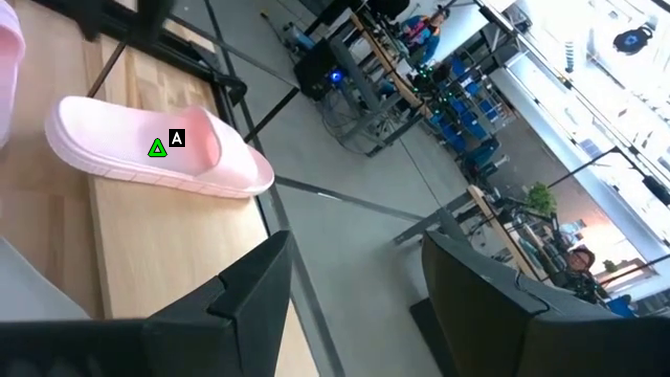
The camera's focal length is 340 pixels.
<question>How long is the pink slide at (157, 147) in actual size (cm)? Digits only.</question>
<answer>23.4</answer>
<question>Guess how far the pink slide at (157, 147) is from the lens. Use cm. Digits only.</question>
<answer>35.2</answer>
